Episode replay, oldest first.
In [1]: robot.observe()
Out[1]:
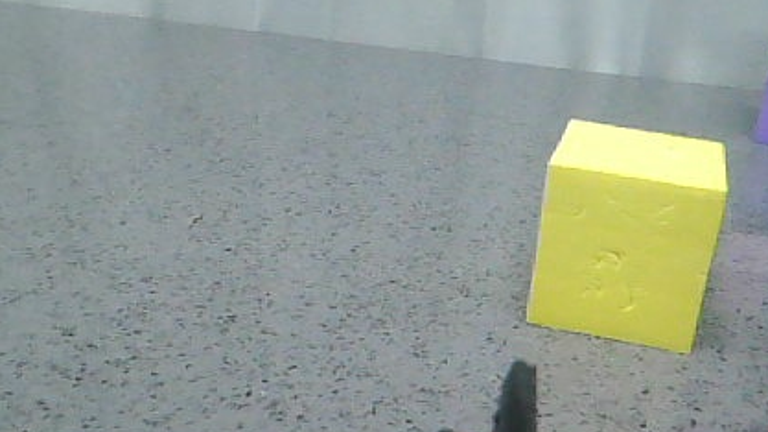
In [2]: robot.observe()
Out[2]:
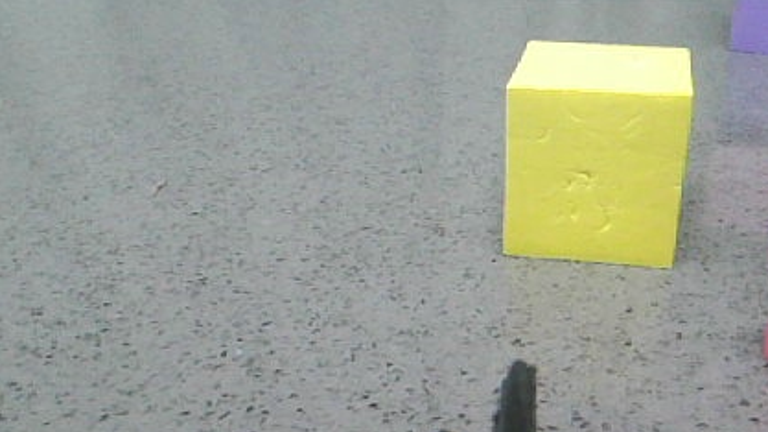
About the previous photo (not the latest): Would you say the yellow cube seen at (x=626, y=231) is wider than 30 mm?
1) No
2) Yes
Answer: 2) Yes
